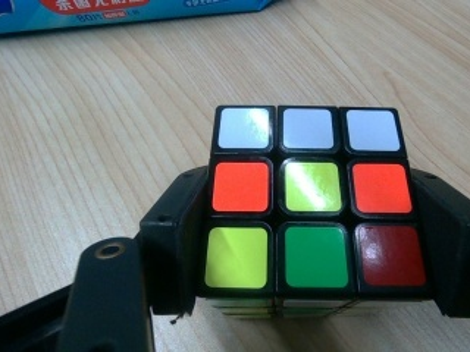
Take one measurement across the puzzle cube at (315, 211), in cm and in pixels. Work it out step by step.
True span ≈ 5.1 cm
Endpoints: (206, 211), (416, 211)
Span in pixels = 416 − 206 = 210 px
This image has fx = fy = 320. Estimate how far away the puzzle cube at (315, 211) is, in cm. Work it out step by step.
Depth = focal length × true span / span in pixels = 320 × 5.1 / 210 = 7.8 cm
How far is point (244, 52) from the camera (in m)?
0.189
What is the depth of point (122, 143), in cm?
15.9
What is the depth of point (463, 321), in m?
0.118
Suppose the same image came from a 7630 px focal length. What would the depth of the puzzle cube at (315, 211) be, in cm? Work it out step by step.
Depth = focal length × true span / span in pixels = 7630 × 5.1 / 210 = 185.3 cm
